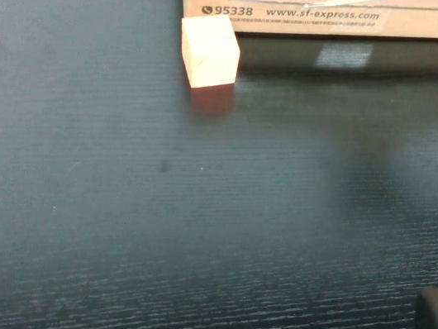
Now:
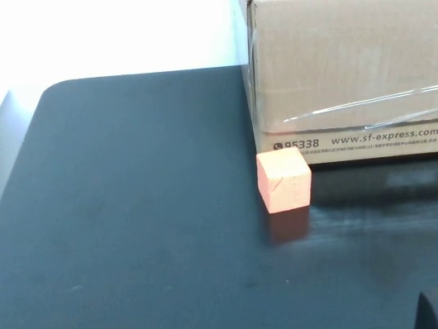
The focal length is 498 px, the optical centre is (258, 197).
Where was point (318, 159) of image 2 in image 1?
[250, 27]
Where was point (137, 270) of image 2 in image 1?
[45, 137]
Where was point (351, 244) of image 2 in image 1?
[269, 133]
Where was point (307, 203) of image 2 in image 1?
[233, 81]
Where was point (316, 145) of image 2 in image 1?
[249, 13]
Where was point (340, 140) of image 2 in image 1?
[276, 12]
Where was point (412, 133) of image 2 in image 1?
[352, 15]
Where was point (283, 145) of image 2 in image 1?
[212, 9]
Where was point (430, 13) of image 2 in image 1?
out of view
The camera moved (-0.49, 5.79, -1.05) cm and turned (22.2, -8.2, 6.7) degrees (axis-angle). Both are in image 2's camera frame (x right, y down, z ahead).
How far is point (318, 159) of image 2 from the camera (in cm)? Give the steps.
In image 1: (250, 27)
Lens distortion: small
Without the rotation = (250, 27) rotated by (-22.2, 8.2, -6.7) degrees = (313, 224)
Shift in y = 224 - 159 = 65 px
Pixels from centre = 224 - 197 = 27 px
Depth = (focal length * move down - pixels from centre * move ahead) / shift = (498 * 5.79 - 27 * (-1.05)) / 65 = (2883.42 - (-28.35)) / 65 = 2911.77 / 65 = 44.8 cm
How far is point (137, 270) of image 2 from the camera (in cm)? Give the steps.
In image 1: (45, 137)
Lens distortion: small
Without the rotation = (45, 137) rotated by (-22.2, 8.2, -6.7) degrees = (125, 353)
Shift in y = 353 - 270 = 83 px
Pixels from centre = 353 - 197 = 156 px
Depth = (focal length * move down - pixels from centre * move ahead) / shift = (498 * 5.79 - 156 * (-1.05)) / 83 = (2883.42 - (-163.8)) / 83 = 3047.22 / 83 = 36.7 cm
